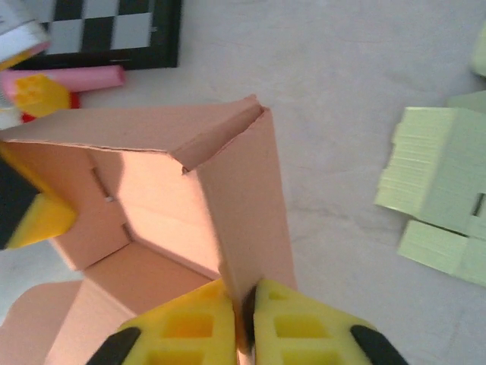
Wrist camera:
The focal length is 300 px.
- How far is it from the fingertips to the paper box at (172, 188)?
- 8.2cm
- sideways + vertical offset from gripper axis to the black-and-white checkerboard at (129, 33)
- left by 11.9cm and up by 7.6cm
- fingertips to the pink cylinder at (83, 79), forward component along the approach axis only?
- 28.3cm
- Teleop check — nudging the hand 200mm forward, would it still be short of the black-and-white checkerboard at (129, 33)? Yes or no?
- yes
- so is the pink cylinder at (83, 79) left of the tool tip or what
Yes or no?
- yes
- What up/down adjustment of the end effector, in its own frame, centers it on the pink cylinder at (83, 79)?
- up by 3.0cm
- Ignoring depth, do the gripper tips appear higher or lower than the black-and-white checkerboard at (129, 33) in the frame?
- lower
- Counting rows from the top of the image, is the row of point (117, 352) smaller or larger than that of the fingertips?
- larger
